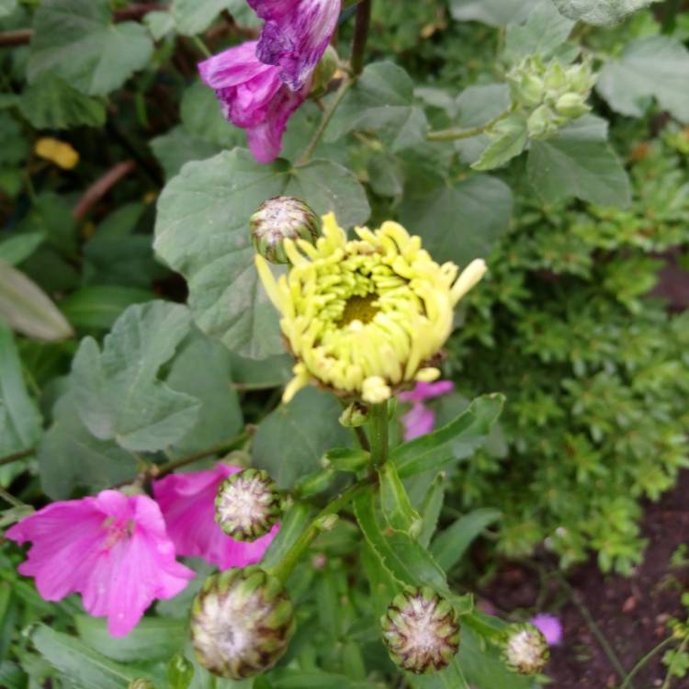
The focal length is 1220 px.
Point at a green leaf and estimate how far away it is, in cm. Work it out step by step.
Position in the image: (226, 237)
Endpoints: (195, 318), (283, 162)
Apparent span = √((283 - 195)² + (318 - 162)²) = 179 px
Actual span ≈ 4.4 cm
Distance = focal length × actual span / apparent span = 1220 × 4.4 / 179 = 30.0 cm
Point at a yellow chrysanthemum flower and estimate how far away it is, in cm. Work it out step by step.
Position in the image: (366, 309)
Endpoints: (281, 320), (480, 279)
Apparent span = √((480 - 281)² + (320 - 279)²) = 203 px
Actual span ≈ 3.9 cm
Distance = focal length × actual span / apparent span = 1220 × 3.9 / 203 = 23.4 cm
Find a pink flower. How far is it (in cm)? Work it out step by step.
Position in the image: (103, 555)
Endpoints: (9, 529), (187, 581)
Apparent span = √((187 - 9)² + (581 - 529)²) = 185 px
Actual span ≈ 4.7 cm
Distance = focal length × actual span / apparent span = 1220 × 4.7 / 185 = 31.0 cm
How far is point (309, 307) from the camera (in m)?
0.237
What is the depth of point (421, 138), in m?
0.319
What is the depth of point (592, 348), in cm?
42.8
